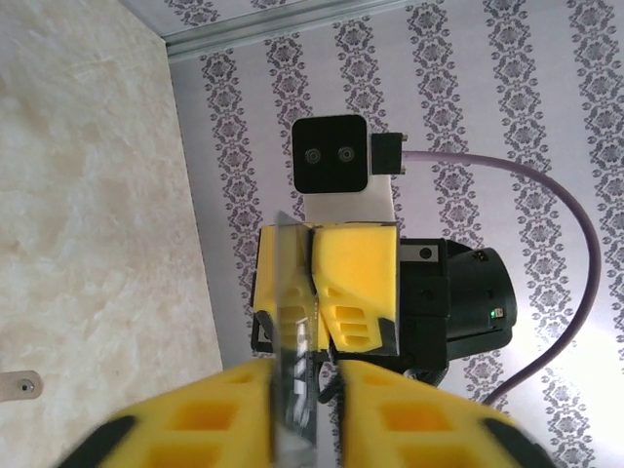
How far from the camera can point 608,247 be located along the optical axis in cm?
66.9

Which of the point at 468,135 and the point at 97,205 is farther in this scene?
the point at 468,135

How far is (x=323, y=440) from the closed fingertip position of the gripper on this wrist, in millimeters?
751

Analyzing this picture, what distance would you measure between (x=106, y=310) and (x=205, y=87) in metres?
0.505

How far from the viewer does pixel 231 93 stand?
29.48 inches

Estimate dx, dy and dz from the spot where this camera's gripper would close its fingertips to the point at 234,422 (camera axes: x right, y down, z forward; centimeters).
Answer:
(-1.2, -0.4, -3.2)

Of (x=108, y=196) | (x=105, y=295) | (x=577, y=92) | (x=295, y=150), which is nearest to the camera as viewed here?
(x=295, y=150)

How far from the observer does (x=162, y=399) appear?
0.069 m

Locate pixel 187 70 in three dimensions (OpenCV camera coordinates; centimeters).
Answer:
(-23.4, -33.1, 75.9)

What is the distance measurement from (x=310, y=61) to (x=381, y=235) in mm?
678

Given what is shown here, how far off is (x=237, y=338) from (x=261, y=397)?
723mm

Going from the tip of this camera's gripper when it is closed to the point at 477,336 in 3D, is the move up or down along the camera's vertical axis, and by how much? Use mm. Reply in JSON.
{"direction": "down", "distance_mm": 34}

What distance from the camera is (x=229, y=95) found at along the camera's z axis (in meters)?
0.749

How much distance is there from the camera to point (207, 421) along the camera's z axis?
0.071 meters

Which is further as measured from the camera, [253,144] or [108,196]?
[253,144]

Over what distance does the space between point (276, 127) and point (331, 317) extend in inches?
25.62

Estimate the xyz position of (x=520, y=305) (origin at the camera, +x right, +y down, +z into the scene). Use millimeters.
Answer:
(392, 125, 695)

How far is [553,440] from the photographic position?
695 mm

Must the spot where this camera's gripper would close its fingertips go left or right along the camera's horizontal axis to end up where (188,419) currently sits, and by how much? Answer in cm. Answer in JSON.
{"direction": "left", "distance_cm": 2.2}

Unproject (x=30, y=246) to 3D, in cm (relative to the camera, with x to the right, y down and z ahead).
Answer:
(-24.3, 0.8, 33.6)

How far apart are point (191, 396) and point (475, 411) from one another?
50mm

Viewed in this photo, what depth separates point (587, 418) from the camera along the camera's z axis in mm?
684

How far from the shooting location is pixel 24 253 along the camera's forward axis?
32.8 cm

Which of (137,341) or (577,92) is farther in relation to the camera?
(577,92)

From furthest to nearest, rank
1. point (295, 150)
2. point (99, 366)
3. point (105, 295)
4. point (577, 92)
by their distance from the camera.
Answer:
1. point (577, 92)
2. point (105, 295)
3. point (99, 366)
4. point (295, 150)

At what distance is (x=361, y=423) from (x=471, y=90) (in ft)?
2.468

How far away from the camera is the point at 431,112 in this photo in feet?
2.293
